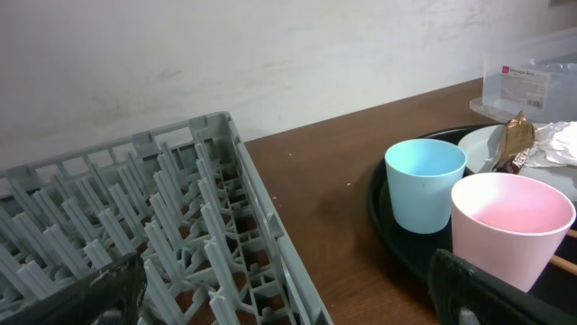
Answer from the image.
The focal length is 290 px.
1. In a left-right flipped copy of this picture, which side would the pink cup at x=514, y=213 be on relative to the light blue cup at x=425, y=162, left or right?
left
2. To make more packing room between the gripper and the light blue cup at x=425, y=162, which direction should the light blue cup at x=425, y=162 be pushed, as seen from the camera, left or right?
right
3. If your eyes travel up the frame, which of the pink cup at x=514, y=213 or the light blue cup at x=425, y=162 is the final one they meet?
the light blue cup
